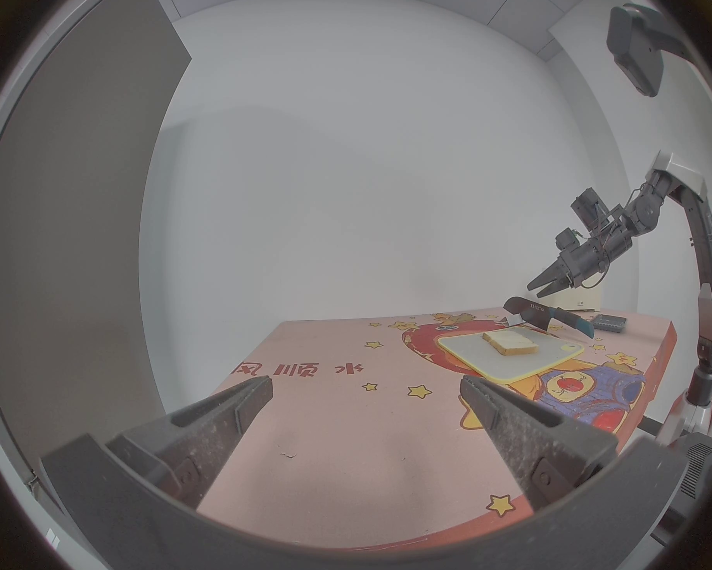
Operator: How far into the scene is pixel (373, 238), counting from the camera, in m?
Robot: In camera coordinates, pixel (373, 238) has a depth of 0.643 m.
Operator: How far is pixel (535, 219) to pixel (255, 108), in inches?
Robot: The distance of pixel (535, 219) from pixel (255, 108) is about 50.0 in.
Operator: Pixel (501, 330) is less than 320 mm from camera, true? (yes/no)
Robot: No.
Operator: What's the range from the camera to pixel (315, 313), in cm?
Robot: In camera coordinates, pixel (315, 313) has a depth of 63.6 cm.
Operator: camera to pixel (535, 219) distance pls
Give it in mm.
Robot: The camera sees pixel (535, 219) at a depth of 721 mm.
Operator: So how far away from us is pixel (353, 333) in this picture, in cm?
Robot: The range from the camera to pixel (353, 333) is 49.8 cm.
